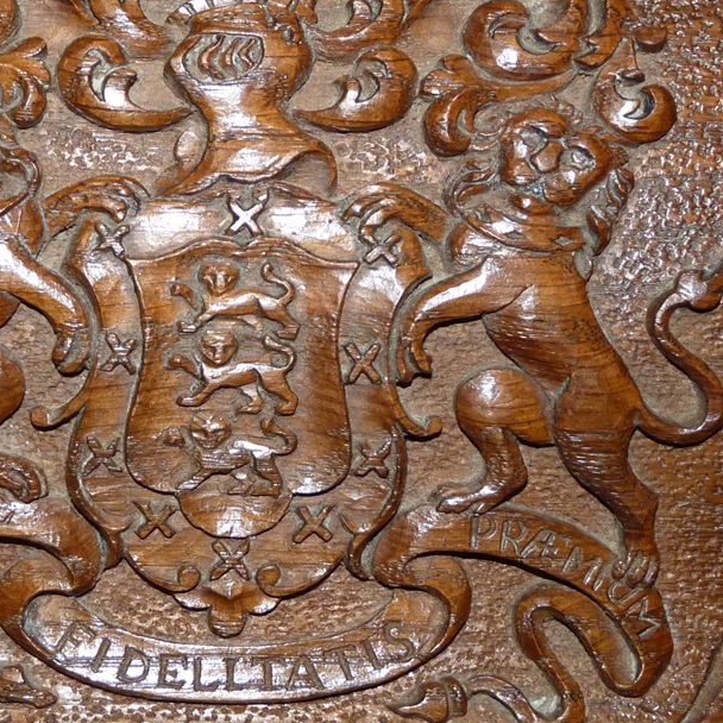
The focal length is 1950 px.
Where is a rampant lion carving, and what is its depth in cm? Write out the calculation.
Position in the image: (548, 325)
Endpoints: (504, 126), (634, 582)
Size in pixels = sqrt((634 - 504)^2 + (582 - 126)^2) = 474 px
True size ≈ 12.0 cm
Depth = focal length * true size / size in pixels = 1950 * 12.0 / 474 = 49.4 cm
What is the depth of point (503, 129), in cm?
49.6
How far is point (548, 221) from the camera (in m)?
0.494
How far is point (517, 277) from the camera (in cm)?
49.3
